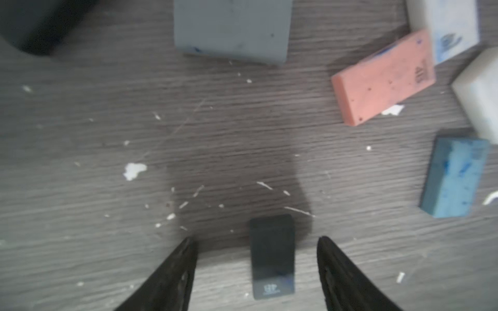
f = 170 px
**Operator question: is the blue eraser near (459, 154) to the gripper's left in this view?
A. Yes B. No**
B. No

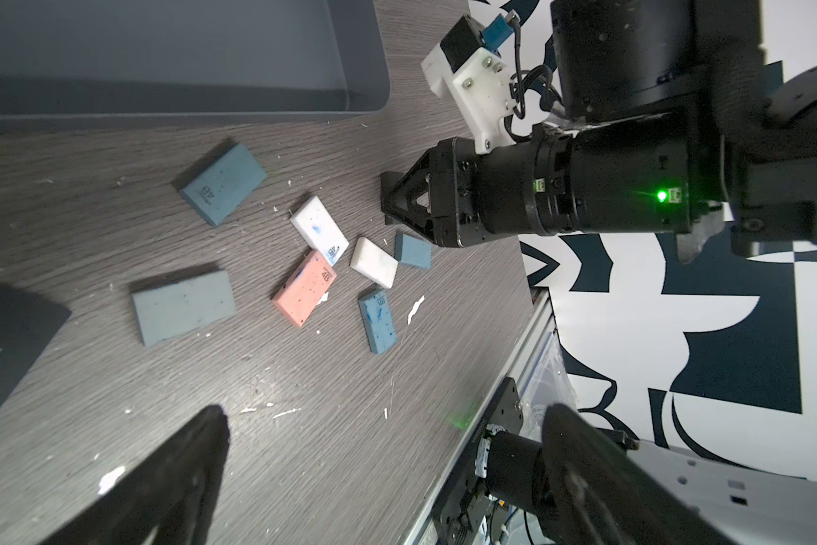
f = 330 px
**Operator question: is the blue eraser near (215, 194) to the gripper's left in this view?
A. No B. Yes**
B. Yes

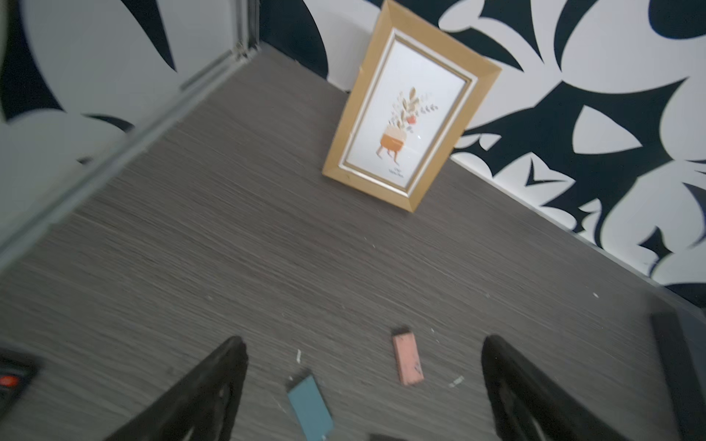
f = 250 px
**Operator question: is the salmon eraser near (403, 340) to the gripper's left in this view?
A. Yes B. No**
B. No

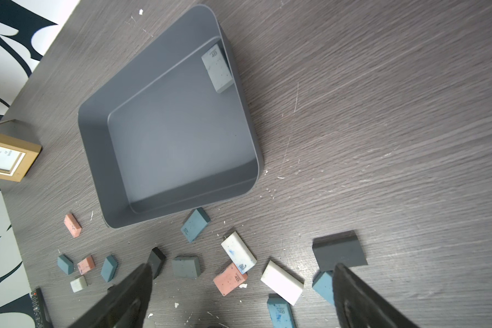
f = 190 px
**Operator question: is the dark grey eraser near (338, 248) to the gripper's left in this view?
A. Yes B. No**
B. No

